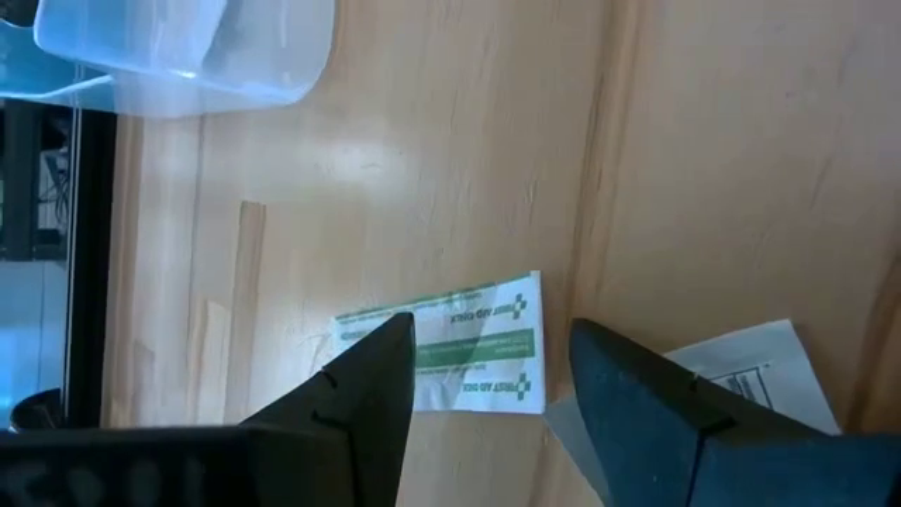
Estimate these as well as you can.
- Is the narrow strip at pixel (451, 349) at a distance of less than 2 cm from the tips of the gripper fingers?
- No.
